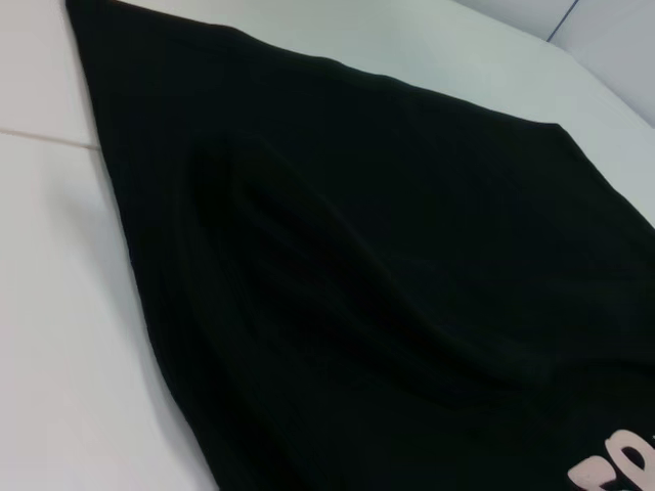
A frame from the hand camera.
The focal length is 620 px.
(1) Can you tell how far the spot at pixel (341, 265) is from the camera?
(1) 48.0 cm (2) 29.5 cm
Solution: (2) 29.5 cm
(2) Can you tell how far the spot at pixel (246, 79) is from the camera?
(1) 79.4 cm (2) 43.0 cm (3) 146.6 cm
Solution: (2) 43.0 cm
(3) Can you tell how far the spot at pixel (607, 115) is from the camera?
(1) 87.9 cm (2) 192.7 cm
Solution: (1) 87.9 cm
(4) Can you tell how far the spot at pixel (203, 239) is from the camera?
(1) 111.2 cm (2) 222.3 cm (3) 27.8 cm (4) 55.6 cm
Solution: (3) 27.8 cm
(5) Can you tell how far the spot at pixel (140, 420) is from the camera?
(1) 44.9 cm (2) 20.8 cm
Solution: (2) 20.8 cm
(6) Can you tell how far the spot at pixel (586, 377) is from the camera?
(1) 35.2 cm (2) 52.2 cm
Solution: (1) 35.2 cm
